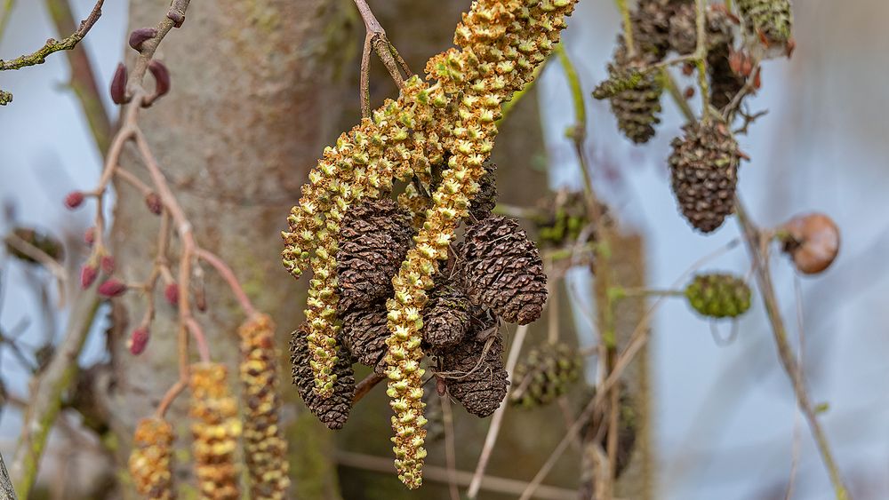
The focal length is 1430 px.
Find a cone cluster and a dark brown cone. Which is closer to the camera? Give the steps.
Cone cluster: at (705, 174), depth: about 25.0 cm
Dark brown cone: at (371, 251), depth: about 19.5 cm
Depths: 19.5 < 25.0
Closer: dark brown cone
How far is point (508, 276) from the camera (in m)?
0.192
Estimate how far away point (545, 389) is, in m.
0.312
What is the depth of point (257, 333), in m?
0.233
